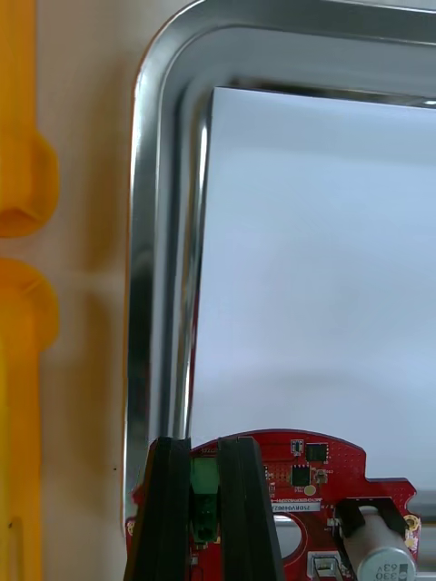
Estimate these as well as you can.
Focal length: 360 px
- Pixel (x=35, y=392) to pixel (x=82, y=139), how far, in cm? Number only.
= 12.6
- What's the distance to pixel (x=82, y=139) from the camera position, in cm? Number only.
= 15.8
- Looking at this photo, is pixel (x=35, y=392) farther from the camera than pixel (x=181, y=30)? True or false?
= True.
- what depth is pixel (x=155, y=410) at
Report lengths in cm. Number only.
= 16.1
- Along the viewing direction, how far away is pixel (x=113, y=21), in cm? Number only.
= 14.8
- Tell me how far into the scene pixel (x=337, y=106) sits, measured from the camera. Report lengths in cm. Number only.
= 15.6
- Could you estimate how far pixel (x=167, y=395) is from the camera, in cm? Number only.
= 17.1
